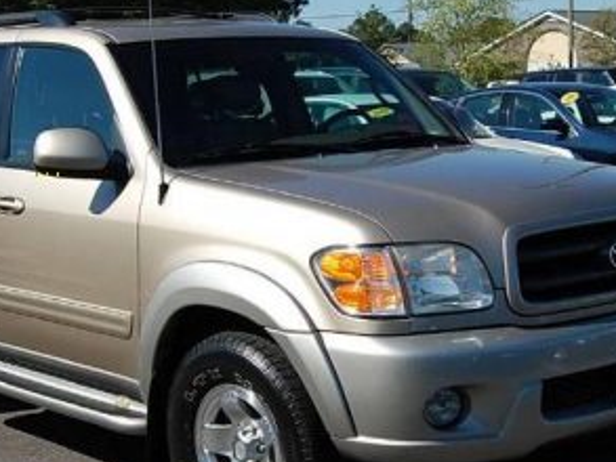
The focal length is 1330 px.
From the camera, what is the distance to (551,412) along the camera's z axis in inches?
171

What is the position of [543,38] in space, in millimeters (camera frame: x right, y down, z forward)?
(12779, -10437, 72475)

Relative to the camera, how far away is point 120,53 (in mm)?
5457

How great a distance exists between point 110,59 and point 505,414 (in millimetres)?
2259

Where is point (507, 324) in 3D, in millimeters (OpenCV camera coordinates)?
(650, 305, 4326)

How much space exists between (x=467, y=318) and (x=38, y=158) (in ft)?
5.92

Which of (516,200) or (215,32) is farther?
(215,32)

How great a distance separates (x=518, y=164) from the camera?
5.12m

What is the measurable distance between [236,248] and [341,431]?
768 mm

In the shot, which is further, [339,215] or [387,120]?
[387,120]

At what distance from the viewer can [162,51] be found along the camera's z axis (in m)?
5.50

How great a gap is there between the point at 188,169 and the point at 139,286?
487 mm

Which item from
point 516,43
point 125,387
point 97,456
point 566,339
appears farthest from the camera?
point 516,43

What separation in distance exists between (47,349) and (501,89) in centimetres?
1084

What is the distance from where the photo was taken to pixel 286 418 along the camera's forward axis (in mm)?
4387

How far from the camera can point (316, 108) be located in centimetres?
569

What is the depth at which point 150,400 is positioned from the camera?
5004 millimetres

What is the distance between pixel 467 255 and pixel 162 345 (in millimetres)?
1244

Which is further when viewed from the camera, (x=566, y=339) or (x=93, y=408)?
(x=93, y=408)

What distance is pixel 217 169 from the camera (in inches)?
199

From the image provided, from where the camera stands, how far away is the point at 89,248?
5.21 meters

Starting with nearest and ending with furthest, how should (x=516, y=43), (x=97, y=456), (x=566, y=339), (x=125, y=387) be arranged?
(x=566, y=339) → (x=125, y=387) → (x=97, y=456) → (x=516, y=43)

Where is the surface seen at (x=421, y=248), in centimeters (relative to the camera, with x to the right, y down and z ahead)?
(37, 6, 431)
